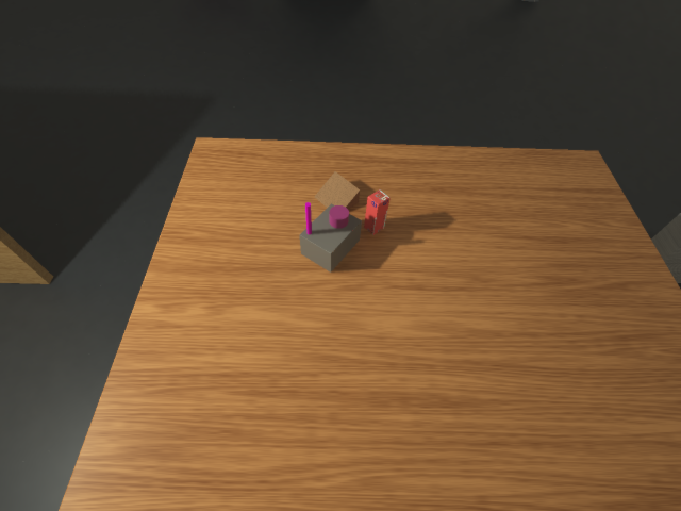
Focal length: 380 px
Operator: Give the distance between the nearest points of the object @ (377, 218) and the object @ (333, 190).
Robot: 4.5 centimetres
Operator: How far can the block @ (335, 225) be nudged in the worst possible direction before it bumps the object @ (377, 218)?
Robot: 2.3 centimetres
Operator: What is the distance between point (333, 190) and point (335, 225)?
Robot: 11.6 centimetres
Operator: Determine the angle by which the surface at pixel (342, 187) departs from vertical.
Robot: 58 degrees
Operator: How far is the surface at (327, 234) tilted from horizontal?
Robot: 0 degrees
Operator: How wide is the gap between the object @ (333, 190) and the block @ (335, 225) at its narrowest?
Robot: 1.9 centimetres
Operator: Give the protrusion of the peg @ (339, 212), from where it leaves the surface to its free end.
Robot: 1.9 centimetres
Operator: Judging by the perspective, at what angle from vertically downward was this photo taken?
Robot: 36 degrees
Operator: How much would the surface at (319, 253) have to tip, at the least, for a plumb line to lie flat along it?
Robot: 1 degree
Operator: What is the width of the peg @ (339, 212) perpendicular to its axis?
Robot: 2.8 centimetres
